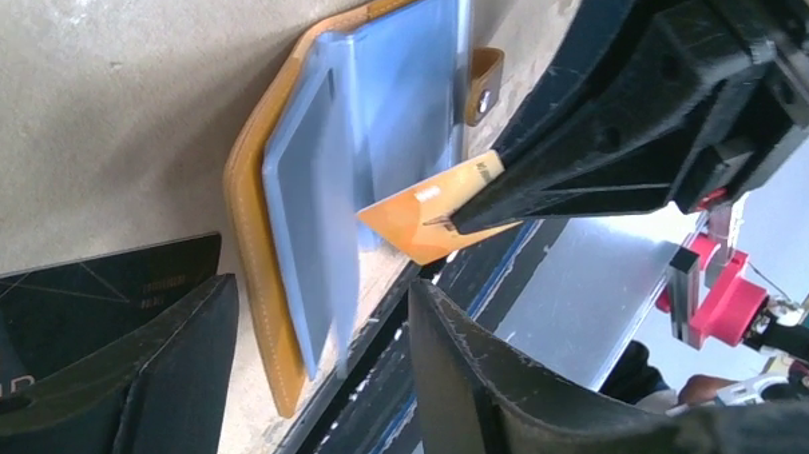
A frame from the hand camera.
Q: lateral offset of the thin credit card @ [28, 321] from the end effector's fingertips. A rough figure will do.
Left 8 cm

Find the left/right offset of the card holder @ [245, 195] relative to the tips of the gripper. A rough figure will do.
Left 2 cm

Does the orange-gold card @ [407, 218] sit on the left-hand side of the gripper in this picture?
Nope

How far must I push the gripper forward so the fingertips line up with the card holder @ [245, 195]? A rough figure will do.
2 cm

